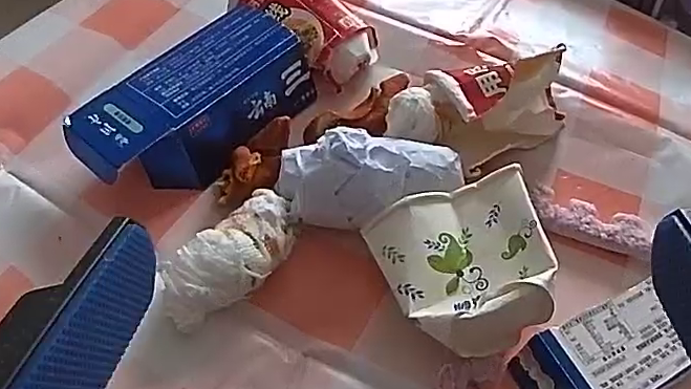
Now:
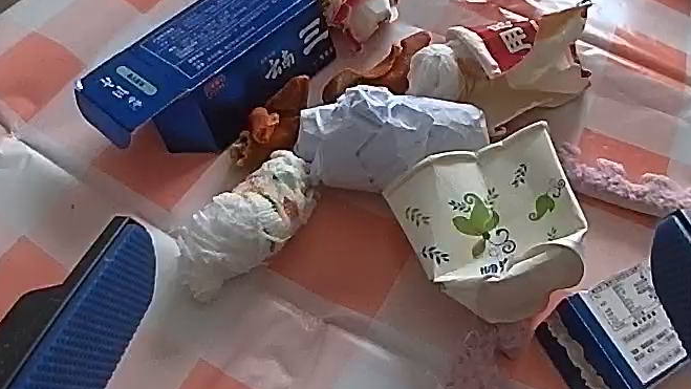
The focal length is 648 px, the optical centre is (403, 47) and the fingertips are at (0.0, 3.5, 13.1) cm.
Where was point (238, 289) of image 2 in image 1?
[220, 322]
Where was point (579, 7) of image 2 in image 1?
[554, 52]
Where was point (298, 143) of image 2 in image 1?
[279, 182]
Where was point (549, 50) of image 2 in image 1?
[525, 93]
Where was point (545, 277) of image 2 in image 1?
[517, 314]
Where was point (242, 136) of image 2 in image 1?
[225, 175]
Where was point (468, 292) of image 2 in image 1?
[442, 327]
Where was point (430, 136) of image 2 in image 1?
[406, 177]
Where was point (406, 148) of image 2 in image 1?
[383, 188]
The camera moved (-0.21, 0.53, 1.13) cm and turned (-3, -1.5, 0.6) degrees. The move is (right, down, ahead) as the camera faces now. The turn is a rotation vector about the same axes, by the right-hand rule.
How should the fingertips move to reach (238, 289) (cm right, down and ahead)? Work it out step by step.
In image 1: (220, 322)
Lens distortion: too large to triangulate
Depth ~ 27.2 cm
Right of the camera ~ -7.5 cm
Down from the camera ~ 11.0 cm
From the fingertips = (right, down, depth) - fingertips = (-7.5, 11.0, 27.2) - (0.0, 3.5, 13.1) = (-7.5, 7.5, 14.1) cm
Between the fingers? no
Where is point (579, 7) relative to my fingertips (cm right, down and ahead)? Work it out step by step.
In image 1: (554, 52)
Lens distortion: small
Corrected for the turn = (554, 52) rotated by (3, 1.5, -0.6) degrees = (572, 16)
Disparity in y = 16 - 7 = 9 px, too small to triangulate
Depth ~ 36.1 cm
Right of the camera ~ 10.1 cm
Down from the camera ~ -2.3 cm
From the fingertips = (right, down, depth) - fingertips = (10.1, -2.3, 36.1) - (0.0, 3.5, 13.1) = (10.1, -5.8, 23.0) cm
Between the fingers? no
